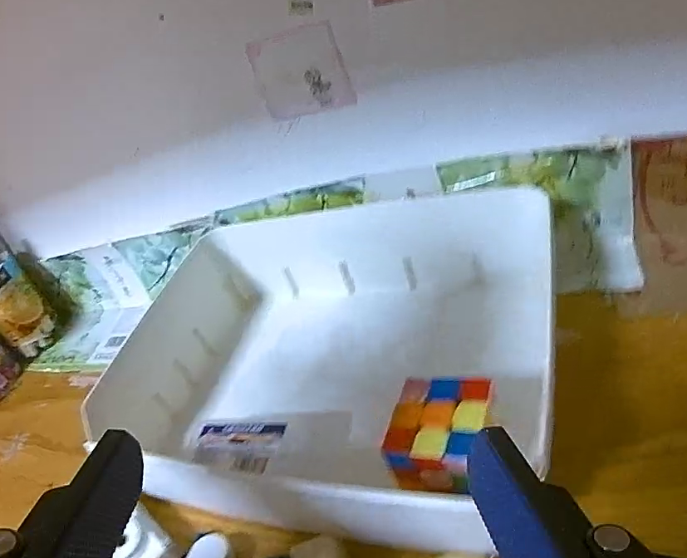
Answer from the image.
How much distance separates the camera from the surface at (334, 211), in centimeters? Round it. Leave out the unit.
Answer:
41
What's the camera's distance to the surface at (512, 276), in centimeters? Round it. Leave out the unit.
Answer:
39
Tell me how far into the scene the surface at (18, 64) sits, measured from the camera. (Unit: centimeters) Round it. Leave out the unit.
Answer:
40
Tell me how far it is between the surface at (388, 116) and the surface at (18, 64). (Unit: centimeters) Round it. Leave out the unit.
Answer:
37
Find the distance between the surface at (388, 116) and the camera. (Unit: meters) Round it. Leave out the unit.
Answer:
0.37
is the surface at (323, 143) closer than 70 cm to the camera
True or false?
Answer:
true
